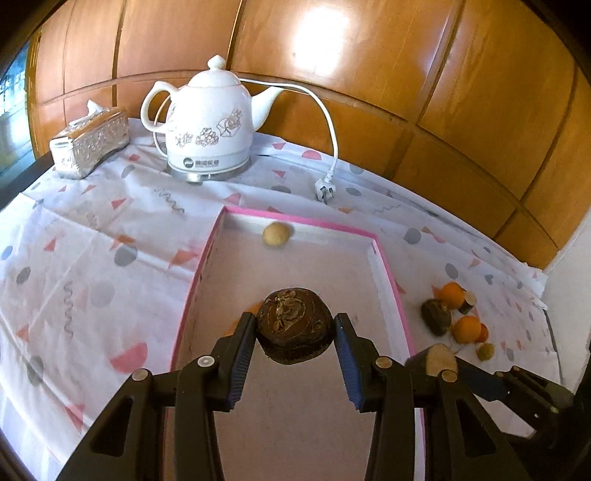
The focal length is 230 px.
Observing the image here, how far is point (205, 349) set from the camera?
0.521ft

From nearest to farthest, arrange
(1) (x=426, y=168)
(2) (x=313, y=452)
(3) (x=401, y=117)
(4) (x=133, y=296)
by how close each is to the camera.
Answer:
(2) (x=313, y=452) → (4) (x=133, y=296) → (3) (x=401, y=117) → (1) (x=426, y=168)

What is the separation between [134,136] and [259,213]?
0.44 metres

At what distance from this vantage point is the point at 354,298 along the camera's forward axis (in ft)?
0.75

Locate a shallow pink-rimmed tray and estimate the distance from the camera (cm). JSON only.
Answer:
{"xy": [388, 274], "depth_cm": 22.9}

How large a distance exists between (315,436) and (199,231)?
0.23 m

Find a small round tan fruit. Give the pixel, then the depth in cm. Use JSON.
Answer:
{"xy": [276, 234], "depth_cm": 24.1}

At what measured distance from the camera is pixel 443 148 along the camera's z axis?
1.172 ft

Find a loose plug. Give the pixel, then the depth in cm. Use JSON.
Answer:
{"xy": [325, 191], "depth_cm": 34.6}

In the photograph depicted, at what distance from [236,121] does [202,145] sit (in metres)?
0.06

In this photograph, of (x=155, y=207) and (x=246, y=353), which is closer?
(x=246, y=353)

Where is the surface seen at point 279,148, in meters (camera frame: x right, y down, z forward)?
(-0.028, -0.208, 0.400)

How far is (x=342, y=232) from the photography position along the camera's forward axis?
264 mm

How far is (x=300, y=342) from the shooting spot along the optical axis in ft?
0.34

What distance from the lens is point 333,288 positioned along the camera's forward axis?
231 millimetres

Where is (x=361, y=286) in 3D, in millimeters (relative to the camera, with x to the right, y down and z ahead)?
(75, 32, 242)

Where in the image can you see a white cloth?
[92,229]

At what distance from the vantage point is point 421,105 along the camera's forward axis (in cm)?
31.2

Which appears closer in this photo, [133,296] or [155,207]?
[133,296]

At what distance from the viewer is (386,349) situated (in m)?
0.19

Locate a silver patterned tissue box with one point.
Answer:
[91,143]

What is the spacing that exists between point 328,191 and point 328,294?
0.19 meters

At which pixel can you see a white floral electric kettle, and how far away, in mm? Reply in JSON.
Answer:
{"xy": [209, 128], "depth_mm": 261}
